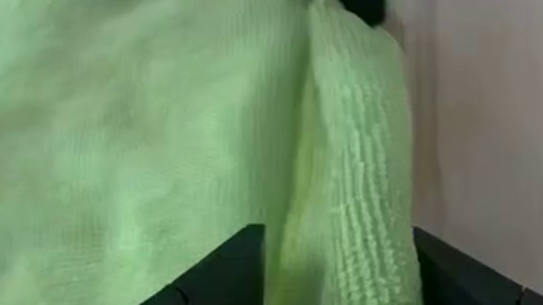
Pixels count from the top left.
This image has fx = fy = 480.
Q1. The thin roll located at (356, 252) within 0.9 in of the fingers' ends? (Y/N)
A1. Y

